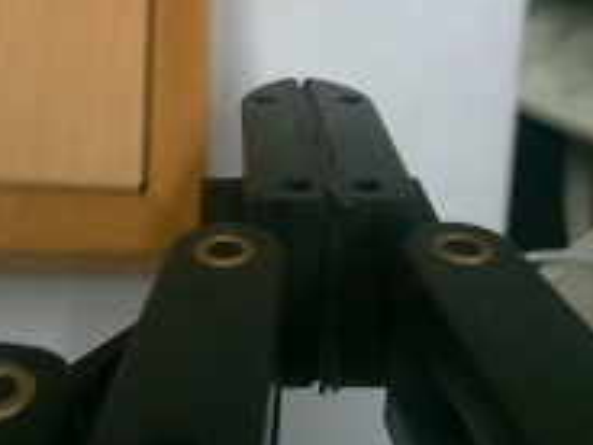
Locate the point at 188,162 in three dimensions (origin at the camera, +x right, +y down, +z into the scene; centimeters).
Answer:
(-1.7, -1.0, 11.0)

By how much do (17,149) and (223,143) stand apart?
35 mm

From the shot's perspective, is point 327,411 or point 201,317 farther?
point 327,411

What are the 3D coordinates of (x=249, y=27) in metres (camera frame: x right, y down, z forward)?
(-0.009, -0.037, 0.130)

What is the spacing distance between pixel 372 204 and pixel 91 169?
0.057 m

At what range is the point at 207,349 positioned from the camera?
61 millimetres

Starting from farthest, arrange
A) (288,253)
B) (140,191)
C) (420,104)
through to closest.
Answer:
(420,104), (140,191), (288,253)

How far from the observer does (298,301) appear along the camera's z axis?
0.086m

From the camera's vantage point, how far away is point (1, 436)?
5.4 cm

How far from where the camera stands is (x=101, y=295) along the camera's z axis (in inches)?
4.12

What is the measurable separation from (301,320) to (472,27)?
0.283ft

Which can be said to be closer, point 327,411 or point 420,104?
point 327,411

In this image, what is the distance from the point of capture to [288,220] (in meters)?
0.082

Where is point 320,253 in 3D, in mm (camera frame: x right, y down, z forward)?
(3, 4, 84)

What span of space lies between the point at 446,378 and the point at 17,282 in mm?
72

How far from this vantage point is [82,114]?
0.387 ft

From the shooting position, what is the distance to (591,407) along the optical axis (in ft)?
0.185

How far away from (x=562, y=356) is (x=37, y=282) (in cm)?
7.9

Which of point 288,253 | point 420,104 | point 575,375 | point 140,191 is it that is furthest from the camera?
point 420,104

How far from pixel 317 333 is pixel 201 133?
43 mm

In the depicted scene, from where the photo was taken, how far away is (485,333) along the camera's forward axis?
2.51 inches

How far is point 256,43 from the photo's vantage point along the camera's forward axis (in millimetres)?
130

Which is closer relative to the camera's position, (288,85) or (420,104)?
(288,85)
